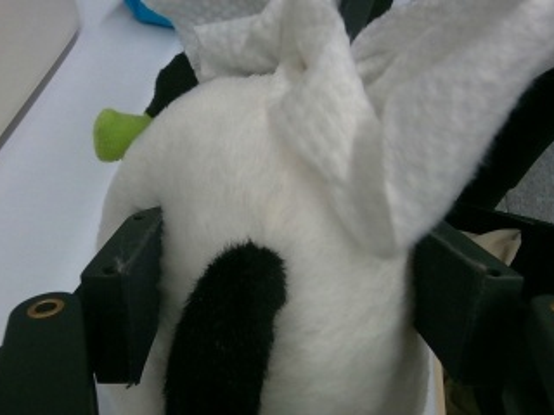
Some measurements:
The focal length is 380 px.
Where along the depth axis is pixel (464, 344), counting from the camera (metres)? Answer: Depth: 0.076 metres.
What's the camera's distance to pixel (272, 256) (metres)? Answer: Pixel (272, 256) sits about 0.078 metres away.
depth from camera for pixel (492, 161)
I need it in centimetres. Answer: Its depth is about 48.8 centimetres.
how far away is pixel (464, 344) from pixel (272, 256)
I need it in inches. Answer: I get 1.6 inches.
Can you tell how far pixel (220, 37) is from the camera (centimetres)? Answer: Around 9.9 centimetres.
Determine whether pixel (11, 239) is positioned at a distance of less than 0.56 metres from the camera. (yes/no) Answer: Yes
